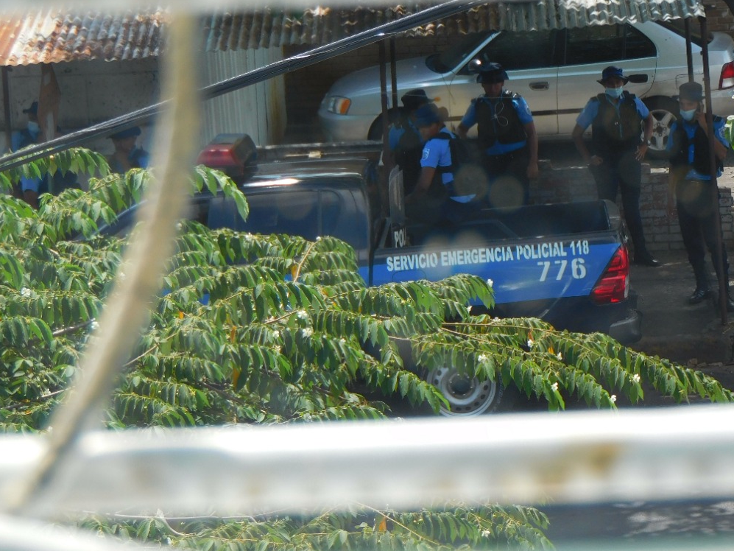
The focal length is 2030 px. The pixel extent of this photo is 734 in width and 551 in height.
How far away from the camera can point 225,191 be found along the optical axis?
28.8 feet

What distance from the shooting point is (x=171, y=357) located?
703cm

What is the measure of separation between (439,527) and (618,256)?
7942 mm

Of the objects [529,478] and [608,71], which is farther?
[608,71]

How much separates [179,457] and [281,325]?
6070 mm

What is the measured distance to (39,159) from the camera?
797 centimetres

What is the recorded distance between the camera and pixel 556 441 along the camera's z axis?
4.48 ft

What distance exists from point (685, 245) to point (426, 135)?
9.10 ft

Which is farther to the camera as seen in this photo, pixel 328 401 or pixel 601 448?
pixel 328 401

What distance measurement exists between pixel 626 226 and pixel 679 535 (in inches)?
396

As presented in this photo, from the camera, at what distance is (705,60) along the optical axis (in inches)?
712

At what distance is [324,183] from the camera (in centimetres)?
1426

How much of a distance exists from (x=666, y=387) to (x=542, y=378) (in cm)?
70

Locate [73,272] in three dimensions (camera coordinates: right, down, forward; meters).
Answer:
(-1.11, -0.01, 7.72)

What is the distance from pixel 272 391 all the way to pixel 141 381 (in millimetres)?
593

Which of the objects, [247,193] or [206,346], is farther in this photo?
[247,193]

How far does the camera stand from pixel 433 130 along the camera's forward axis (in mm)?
17774

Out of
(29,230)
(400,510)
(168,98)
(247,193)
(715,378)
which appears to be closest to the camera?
(168,98)

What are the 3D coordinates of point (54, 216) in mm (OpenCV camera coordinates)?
(-1300, -243, 8461)

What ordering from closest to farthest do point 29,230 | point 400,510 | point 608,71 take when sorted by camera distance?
1. point 400,510
2. point 29,230
3. point 608,71

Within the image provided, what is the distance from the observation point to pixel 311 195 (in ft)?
46.7

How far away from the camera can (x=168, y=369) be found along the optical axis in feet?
23.2

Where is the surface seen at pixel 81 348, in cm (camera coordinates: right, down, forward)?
(-108, 28, 770)
